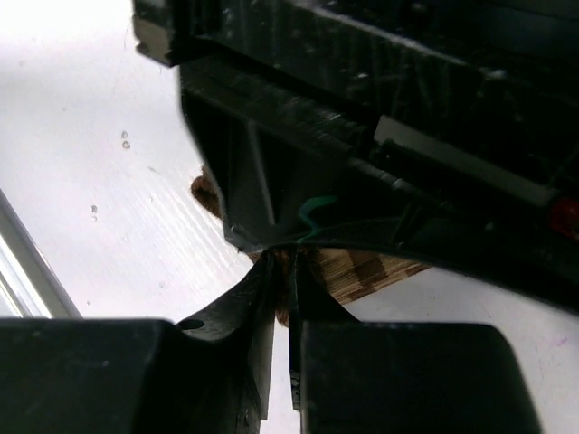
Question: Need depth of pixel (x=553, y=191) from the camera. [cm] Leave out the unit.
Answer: 4.8

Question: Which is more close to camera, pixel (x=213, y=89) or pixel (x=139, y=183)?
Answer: pixel (x=213, y=89)

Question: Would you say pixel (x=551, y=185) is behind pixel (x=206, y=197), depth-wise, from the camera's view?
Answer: No.

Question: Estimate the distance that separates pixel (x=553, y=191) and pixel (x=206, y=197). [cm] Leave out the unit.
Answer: 12.1

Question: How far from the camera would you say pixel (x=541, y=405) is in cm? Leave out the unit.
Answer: 13.5

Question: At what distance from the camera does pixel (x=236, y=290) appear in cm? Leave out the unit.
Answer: 9.8

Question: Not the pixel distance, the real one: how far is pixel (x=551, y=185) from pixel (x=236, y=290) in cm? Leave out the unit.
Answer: 7.7

